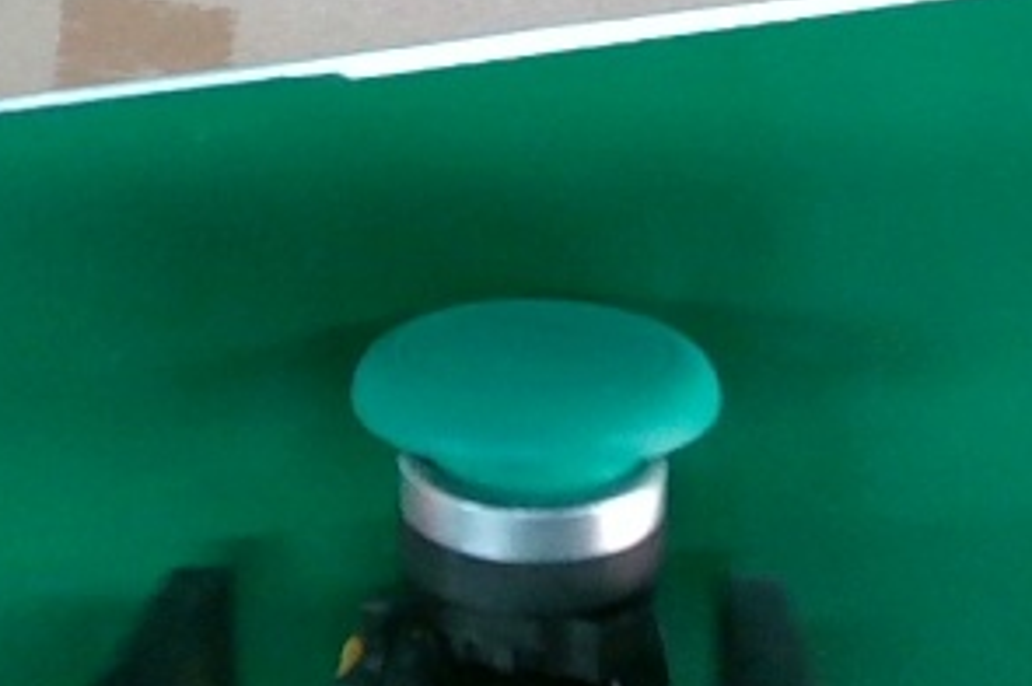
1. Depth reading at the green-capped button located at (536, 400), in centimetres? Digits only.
13.7
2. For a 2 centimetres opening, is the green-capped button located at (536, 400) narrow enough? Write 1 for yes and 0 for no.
0
